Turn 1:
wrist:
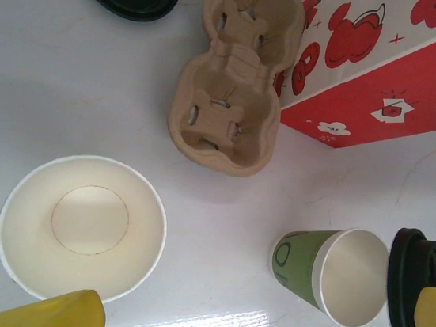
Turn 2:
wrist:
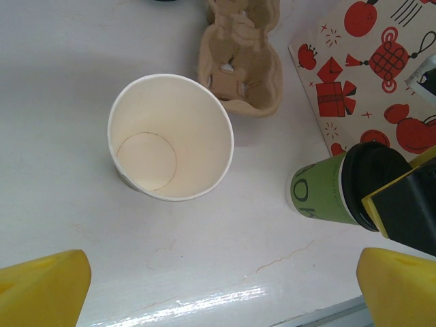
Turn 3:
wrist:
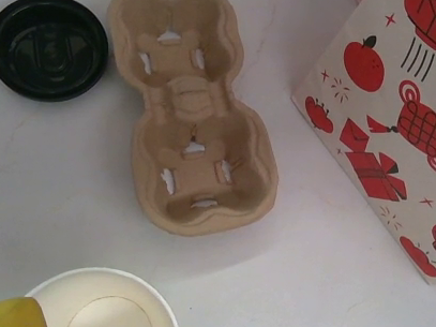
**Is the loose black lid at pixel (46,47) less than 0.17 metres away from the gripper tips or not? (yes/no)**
no

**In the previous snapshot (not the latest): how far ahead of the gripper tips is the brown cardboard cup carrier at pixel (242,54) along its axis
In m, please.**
0.279

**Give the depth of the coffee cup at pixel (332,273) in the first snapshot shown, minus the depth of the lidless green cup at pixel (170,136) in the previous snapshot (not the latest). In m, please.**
0.053

